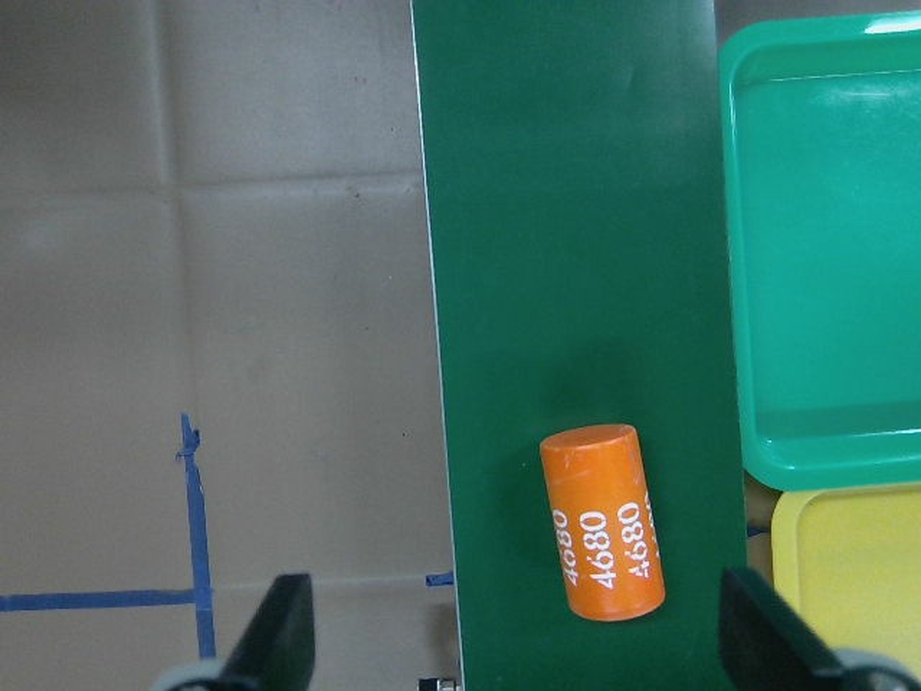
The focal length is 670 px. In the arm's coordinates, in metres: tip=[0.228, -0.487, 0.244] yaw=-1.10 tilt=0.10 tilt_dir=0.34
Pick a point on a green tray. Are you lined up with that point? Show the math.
Green tray: pixel (820, 92)
Where the gripper would land: (485, 465)
Gap right in the picture ≈ 0.205 m
Gap up in the picture ≈ 0.207 m
Picture right, in the arm's axes = (cos(yaw), sin(yaw)) = (cos(-1.10), sin(-1.10)) = (0.454, -0.891)
Picture up, in the arm's axes = (-sin(yaw), cos(yaw)) = (0.891, 0.454)
Move = gap right × picture right + gap up × picture up = 0.205 × (0.454, -0.891) + 0.207 × (0.891, 0.454) = (0.278, -0.089) m
New position = tip + move = (0.228, -0.487) + (0.278, -0.089) = (0.506, -0.576) m
Distance to move = √(0.278² + (-0.089)²) = 0.292 m
Lined up (within 0.02 m)? 0.292 ≥ 0.02, so no
